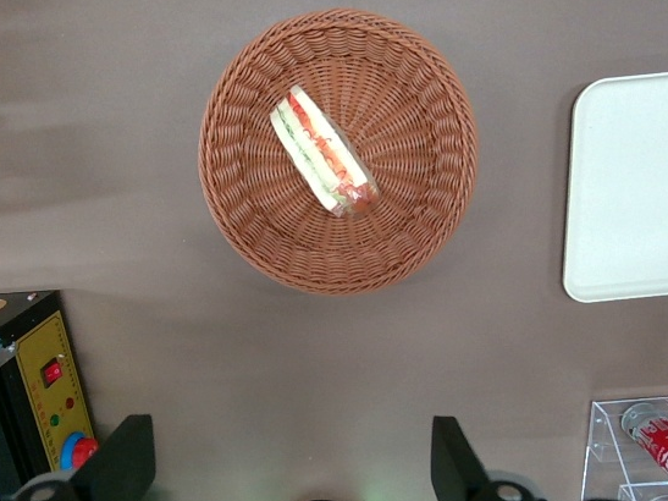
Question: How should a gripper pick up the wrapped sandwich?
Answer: Gently, by its sides, without squeezing hard.

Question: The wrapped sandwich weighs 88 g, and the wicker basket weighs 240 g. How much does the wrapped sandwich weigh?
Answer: The wrapped sandwich weighs 88 g.

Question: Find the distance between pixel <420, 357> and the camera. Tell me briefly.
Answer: Approximately 62.6 centimeters.

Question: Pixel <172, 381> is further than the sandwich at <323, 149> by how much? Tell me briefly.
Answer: Something like 17.7 centimeters.

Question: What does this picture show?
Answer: A wrapped sandwich sits in a round brown wicker basket on a grey surface, with a white tray, a black and yellow device with a red button, and a clear container holding a bottle with a red label around it.

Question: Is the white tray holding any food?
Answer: No, no food is visible on it.

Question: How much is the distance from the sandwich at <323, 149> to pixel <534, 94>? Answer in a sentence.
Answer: The distance is about 26.1 centimeters.

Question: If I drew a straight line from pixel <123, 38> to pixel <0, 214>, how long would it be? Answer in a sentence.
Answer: The distance is about 26.0 centimeters.

